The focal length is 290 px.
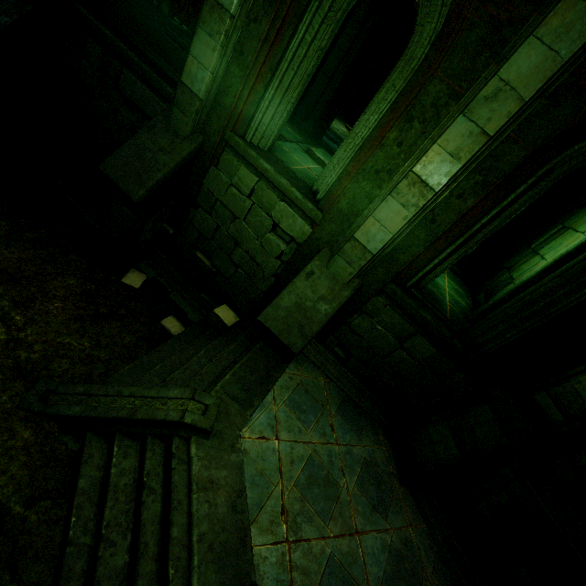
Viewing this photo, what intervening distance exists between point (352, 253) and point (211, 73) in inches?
148

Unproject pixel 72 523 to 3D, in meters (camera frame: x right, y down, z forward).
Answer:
(-2.44, 2.55, 3.24)

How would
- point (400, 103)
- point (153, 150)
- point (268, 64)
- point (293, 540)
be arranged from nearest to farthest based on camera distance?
point (293, 540) < point (400, 103) < point (268, 64) < point (153, 150)

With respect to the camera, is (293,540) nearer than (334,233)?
Yes

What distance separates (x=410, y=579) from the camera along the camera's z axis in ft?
13.9

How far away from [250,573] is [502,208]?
5689mm

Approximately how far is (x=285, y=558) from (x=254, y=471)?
3.27ft

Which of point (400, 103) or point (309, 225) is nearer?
point (400, 103)

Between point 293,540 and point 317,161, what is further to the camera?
point 317,161

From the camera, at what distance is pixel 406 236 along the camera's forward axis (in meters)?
4.65

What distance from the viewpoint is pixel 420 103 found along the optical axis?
3951 millimetres

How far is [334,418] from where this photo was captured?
5.38 m

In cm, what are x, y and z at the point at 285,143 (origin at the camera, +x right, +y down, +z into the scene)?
(-19, -356, 698)

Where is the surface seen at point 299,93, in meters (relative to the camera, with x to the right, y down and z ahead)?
(0.12, -3.52, 5.17)

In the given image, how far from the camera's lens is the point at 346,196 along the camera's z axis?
15.8ft

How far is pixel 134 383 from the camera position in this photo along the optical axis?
454 centimetres

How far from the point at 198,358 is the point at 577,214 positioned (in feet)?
28.1

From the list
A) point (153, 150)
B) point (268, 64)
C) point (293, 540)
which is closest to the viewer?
point (293, 540)

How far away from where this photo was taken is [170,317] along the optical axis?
256 inches

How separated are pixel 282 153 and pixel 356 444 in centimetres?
599

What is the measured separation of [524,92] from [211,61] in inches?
174

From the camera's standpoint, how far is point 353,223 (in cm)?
492

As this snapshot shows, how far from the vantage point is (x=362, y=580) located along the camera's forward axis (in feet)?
12.6
